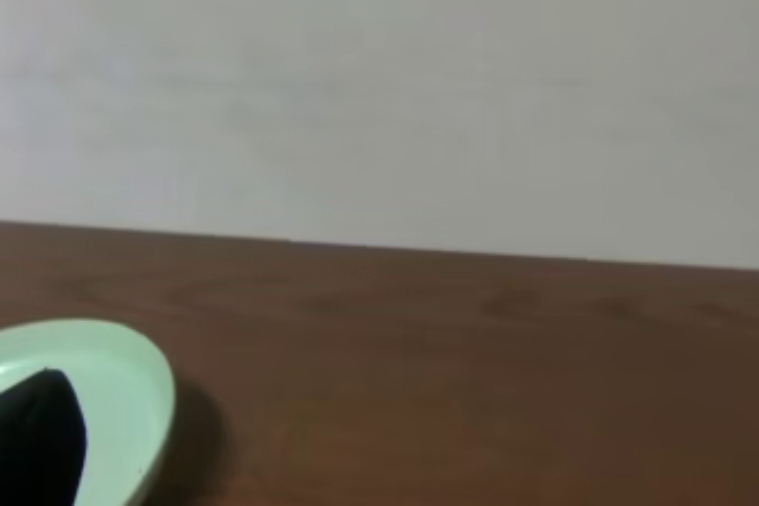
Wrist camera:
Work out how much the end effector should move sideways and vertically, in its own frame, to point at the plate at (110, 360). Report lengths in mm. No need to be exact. 178 left; 207 down
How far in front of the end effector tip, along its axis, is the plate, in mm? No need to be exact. 252
